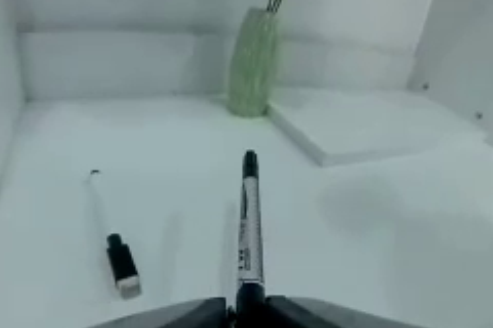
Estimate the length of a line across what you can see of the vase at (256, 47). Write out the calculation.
True size ≈ 12.6 cm
Opposite edges: (243, 115), (264, 10)
Size in pixels = √((264 − 243)² + (115 − 10)²) = 107 px
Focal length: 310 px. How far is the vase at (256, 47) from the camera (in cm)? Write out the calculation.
Depth = focal length × true size ÷ size in pixels = 310 × 12.6 ÷ 107 = 36.5 cm
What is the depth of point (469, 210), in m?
0.292
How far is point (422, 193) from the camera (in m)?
0.303
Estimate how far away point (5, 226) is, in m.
0.184
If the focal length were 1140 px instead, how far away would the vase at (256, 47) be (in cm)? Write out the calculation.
Depth = focal length × true size ÷ size in pixels = 1140 × 12.6 ÷ 107 = 134.2 cm
